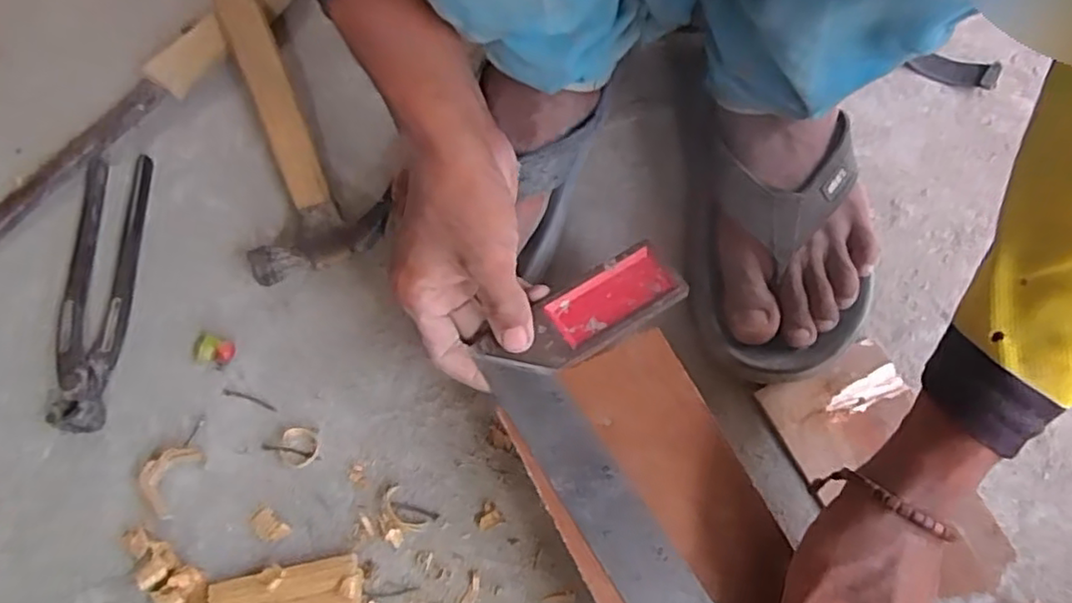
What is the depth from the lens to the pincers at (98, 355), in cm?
42.5
